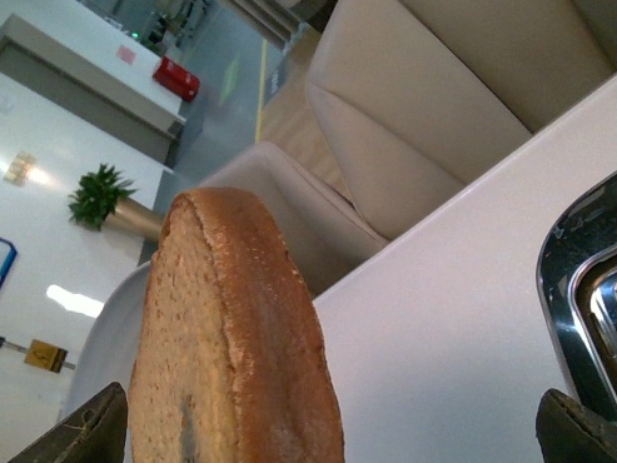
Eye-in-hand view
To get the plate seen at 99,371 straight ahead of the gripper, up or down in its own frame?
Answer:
Down
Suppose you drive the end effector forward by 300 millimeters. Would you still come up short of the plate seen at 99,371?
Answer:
No
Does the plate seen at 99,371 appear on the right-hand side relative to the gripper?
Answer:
No
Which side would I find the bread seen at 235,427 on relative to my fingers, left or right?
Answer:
Left
